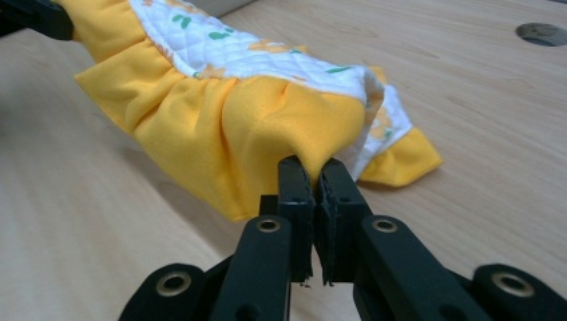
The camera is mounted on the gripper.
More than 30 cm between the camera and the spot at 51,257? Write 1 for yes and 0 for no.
0

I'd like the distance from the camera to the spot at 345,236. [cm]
The range from the camera to the spot at 345,236 is 7.6 cm.

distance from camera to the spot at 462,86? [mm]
In this image, the depth of the spot at 462,86 is roughly 262 mm.

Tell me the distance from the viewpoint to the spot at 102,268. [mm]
The depth of the spot at 102,268 is 181 mm.

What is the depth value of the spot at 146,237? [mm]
The spot at 146,237 appears at a camera distance of 193 mm.

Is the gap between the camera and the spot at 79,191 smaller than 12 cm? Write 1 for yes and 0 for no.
0

